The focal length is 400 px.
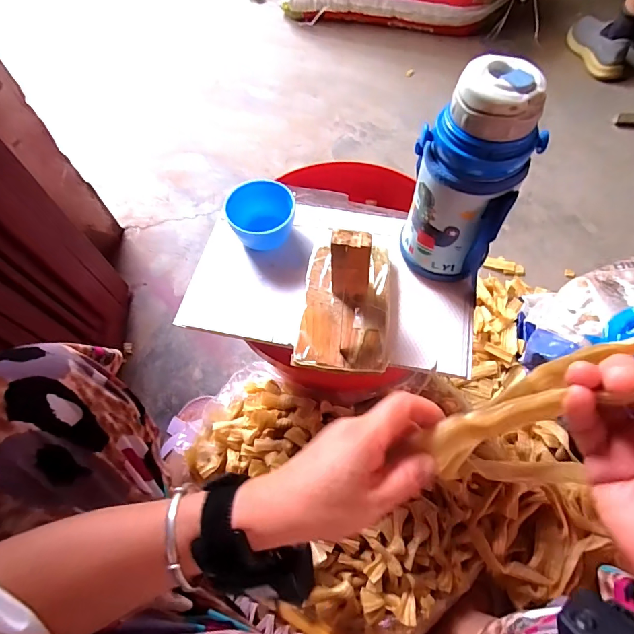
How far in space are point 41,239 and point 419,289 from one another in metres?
0.599

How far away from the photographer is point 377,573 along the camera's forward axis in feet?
1.501

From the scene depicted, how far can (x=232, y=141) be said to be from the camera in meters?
1.083

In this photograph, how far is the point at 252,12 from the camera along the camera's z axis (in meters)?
1.389

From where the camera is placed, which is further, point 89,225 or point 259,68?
point 259,68

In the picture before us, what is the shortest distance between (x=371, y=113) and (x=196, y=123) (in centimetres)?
49.4

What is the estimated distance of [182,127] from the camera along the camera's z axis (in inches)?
42.61

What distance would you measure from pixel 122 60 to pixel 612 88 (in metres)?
1.378

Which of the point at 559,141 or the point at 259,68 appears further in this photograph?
the point at 259,68

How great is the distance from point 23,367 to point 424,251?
38.4 centimetres

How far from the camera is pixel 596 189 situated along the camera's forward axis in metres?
0.946

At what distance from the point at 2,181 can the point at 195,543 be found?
1.958ft

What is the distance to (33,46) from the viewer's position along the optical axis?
3.428 ft

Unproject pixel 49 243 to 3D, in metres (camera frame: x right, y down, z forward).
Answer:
(-0.440, -0.120, 0.651)

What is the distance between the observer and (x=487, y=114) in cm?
28.2

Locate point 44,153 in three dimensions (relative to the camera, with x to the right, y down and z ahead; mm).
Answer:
(-490, -293, 710)

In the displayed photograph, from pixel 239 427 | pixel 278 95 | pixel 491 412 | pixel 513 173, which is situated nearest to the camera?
pixel 491 412

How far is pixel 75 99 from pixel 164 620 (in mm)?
1150

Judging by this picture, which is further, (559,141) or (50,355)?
(559,141)

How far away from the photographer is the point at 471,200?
33.4cm

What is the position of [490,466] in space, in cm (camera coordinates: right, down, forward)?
(21.9, 18.8, 50.0)

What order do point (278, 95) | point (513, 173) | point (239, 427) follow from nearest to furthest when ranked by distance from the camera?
point (513, 173), point (239, 427), point (278, 95)

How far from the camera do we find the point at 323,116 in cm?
108.1
